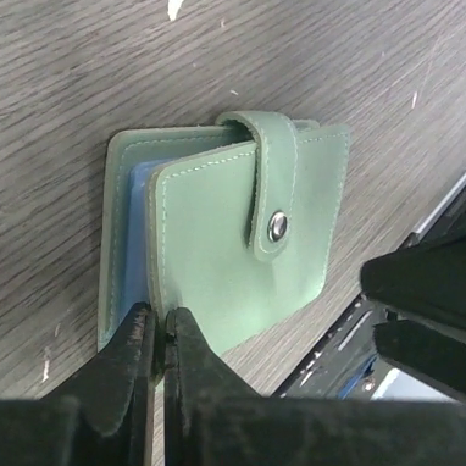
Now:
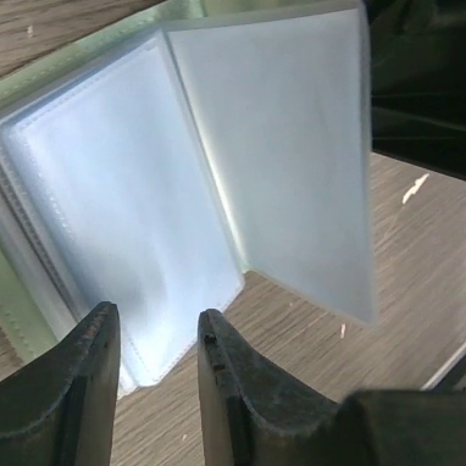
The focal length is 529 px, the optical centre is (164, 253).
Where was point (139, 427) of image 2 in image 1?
hidden
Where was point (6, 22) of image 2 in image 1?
out of view
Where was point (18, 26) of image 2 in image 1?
out of view
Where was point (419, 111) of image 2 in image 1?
out of view
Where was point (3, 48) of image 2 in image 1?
out of view
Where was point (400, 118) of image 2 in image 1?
out of view
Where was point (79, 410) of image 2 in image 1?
on the gripper
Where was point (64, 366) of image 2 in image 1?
on the gripper
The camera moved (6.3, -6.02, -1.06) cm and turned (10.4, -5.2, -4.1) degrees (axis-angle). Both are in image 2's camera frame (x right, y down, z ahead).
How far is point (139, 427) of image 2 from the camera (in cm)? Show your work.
In image 1: hidden, so can't triangulate
Depth: about 20.0 cm
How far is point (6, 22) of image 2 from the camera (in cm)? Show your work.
In image 1: out of view, so can't triangulate
Depth: about 13.4 cm
